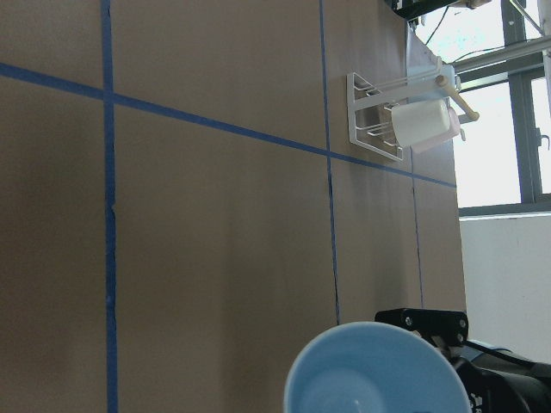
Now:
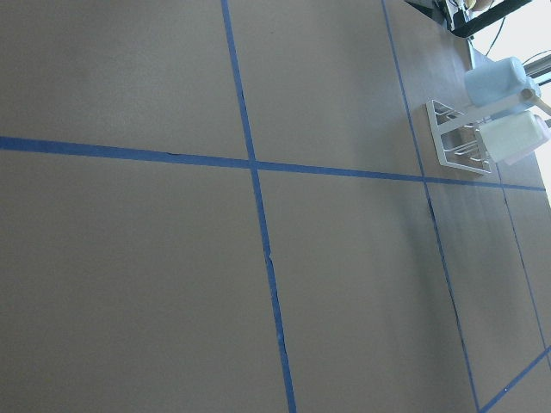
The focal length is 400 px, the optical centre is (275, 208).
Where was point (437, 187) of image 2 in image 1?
[342, 164]
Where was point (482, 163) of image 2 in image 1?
[396, 148]
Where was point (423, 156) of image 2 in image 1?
[332, 129]
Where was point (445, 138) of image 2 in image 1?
[359, 115]
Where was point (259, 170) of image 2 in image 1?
[115, 105]
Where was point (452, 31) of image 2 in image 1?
[395, 9]
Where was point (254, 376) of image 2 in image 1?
[64, 340]
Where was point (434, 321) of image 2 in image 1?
[310, 299]
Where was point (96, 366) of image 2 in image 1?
out of view
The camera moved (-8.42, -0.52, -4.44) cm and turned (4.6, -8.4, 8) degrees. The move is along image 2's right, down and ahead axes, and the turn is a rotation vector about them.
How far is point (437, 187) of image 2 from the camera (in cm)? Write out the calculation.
Match in image 1: (342, 164)
Lens distortion: small
With the camera's turn undone = (342, 164) rotated by (-4.6, 8.4, -8) degrees = (399, 182)
Parallax in x = 399 - 437 = -38 px
Pixels from centre = 399 - 275 = 124 px
Depth = (focal length × move right - pixels from centre × move ahead) / parallax = (400 × (-8.42) - 124 × (-4.44)) / (-38) = (-3368 - (-550.56)) / (-38) = -2817.44 / (-38) = 74.1 cm
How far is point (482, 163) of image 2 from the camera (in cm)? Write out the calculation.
Match in image 1: (396, 148)
Lens distortion: small
With the camera's turn undone = (396, 148) rotated by (-4.6, 8.4, -8) degrees = (454, 157)
Parallax in x = 454 - 482 = -28 px
Pixels from centre = 454 - 275 = 179 px
Depth = (focal length × move right - pixels from centre × move ahead) / parallax = (400 × (-8.42) - 179 × (-4.44)) / (-28) = (-3368 - (-794.76)) / (-28) = -2573.24 / (-28) = 91.9 cm
